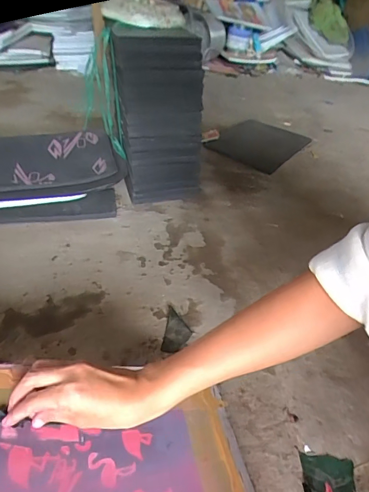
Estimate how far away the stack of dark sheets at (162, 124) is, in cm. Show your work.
Edge pixels: (153, 28), (171, 200)
Real size ≈ 37.6 cm
Apparent size = √((171 − 153)² + (200 − 28)²) = 173 px
Focal length ≈ 370 px
Depth = focal length × real size / apparent size = 370 × 37.6 / 173 = 80.4 cm
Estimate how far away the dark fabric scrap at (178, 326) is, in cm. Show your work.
Edge pixels: (170, 304), (162, 352)
Real size ≈ 7.6 cm
Apparent size = √((170 − 162)² + (352 − 304)²) = 49 px
Depth = focal length × real size / apparent size = 370 × 7.6 / 49 = 57.4 cm
